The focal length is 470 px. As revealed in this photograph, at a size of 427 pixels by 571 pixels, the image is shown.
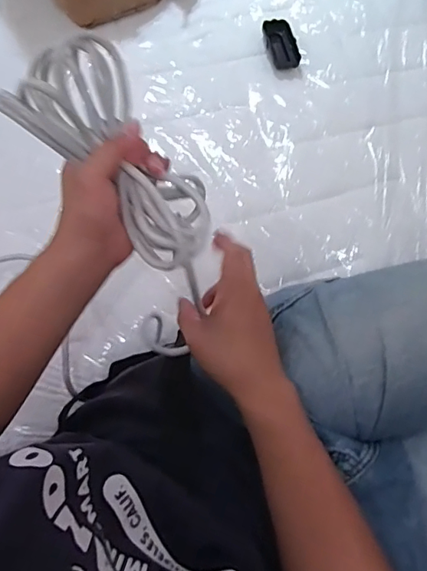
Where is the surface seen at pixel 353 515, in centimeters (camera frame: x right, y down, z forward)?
(11.7, 18.4, 43.5)

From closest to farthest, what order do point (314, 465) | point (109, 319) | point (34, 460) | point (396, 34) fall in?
point (34, 460)
point (314, 465)
point (109, 319)
point (396, 34)

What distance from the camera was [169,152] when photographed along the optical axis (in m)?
0.738

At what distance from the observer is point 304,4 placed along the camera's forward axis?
847 mm

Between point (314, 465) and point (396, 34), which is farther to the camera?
point (396, 34)

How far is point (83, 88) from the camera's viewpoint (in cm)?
37.9

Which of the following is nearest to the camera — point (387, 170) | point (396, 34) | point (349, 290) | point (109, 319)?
point (349, 290)

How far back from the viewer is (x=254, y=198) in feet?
2.326

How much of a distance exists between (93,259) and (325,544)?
0.955ft

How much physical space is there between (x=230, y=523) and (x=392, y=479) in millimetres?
166

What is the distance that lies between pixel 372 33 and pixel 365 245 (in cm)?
45.1

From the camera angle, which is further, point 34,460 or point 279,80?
point 279,80

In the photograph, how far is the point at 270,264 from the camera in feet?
2.231

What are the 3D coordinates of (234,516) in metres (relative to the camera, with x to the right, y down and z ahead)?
(0.018, 0.180, 0.427)

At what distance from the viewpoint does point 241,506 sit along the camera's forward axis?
1.424ft

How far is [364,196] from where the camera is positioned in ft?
2.344

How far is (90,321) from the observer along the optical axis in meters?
0.647

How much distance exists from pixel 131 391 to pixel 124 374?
0.131 ft

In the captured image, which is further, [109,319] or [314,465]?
[109,319]

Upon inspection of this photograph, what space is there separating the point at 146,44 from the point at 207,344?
0.620 meters

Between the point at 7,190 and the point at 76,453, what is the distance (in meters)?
0.717

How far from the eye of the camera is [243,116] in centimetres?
76.1

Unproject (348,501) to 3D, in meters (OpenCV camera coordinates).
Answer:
(0.115, 0.175, 0.438)
